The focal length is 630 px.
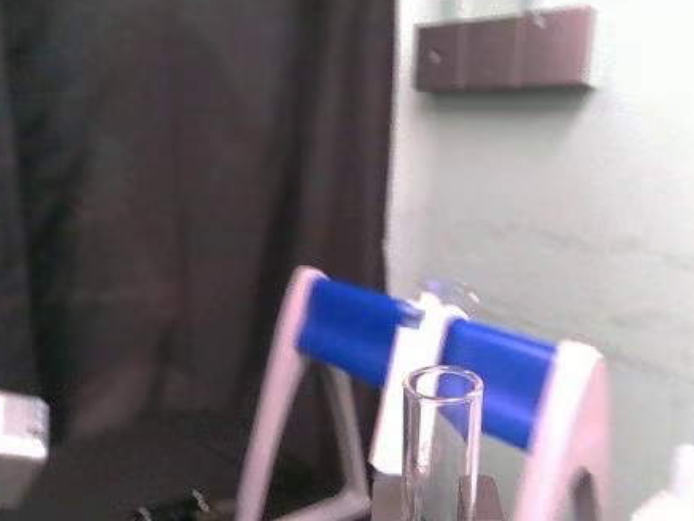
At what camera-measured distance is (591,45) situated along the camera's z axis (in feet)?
2.42

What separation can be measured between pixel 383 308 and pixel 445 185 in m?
0.48

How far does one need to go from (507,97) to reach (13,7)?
590 mm

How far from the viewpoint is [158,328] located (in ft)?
2.86

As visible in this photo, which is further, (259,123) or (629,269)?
(259,123)

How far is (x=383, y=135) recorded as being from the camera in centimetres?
93.0

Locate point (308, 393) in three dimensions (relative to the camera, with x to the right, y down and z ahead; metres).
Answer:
(-0.061, 0.216, 1.012)

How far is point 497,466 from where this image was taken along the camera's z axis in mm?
917

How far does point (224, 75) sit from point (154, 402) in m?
0.46

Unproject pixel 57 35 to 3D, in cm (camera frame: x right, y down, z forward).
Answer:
(-32.0, -24.9, 72.7)

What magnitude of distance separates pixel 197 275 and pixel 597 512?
0.63 m

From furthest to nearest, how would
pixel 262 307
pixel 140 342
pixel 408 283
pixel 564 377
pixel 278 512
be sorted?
pixel 408 283 → pixel 262 307 → pixel 140 342 → pixel 278 512 → pixel 564 377

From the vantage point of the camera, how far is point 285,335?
1.892 feet

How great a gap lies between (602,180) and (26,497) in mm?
758

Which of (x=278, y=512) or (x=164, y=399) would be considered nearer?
(x=278, y=512)

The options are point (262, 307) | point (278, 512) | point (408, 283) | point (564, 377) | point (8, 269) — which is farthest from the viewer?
point (408, 283)

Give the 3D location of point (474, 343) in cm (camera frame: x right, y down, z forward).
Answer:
(8.8, 5.8, 42.5)

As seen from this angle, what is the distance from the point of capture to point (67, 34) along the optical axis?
2.406 ft

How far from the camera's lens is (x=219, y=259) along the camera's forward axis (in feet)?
2.95

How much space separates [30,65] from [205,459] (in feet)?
1.62

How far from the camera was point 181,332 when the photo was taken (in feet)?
2.94

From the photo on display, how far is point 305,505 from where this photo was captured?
2.248 ft

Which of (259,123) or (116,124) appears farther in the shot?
(259,123)
